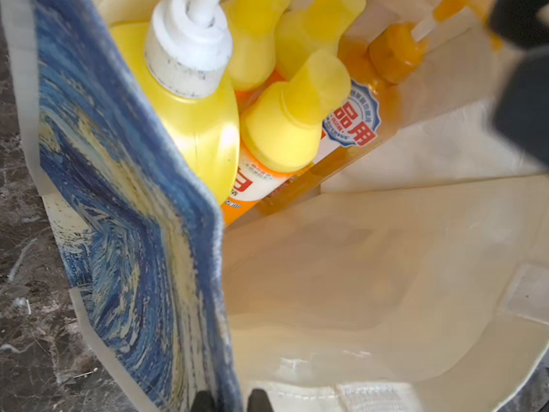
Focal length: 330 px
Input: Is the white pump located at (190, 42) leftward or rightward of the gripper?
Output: left
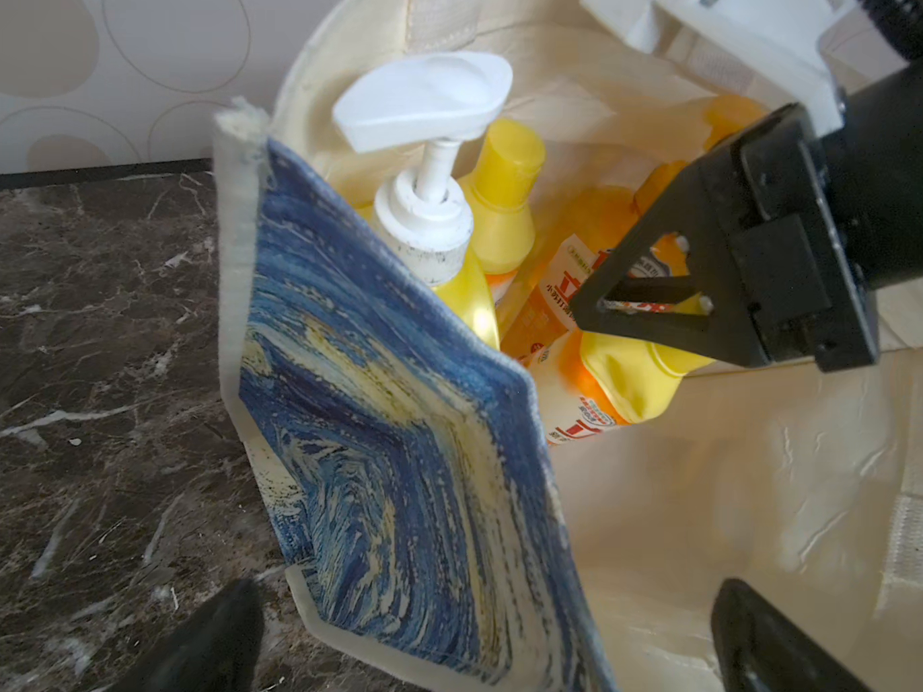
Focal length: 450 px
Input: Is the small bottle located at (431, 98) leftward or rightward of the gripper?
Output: left
